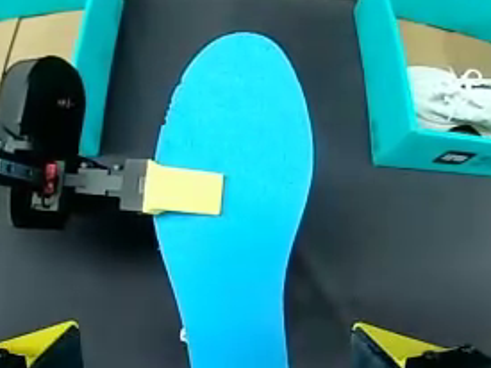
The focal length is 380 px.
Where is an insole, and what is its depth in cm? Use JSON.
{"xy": [238, 124], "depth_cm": 20.6}
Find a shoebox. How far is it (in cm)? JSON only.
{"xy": [416, 16], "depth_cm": 57.1}
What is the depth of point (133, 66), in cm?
57.6
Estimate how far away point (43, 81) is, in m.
0.211
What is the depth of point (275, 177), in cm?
20.0
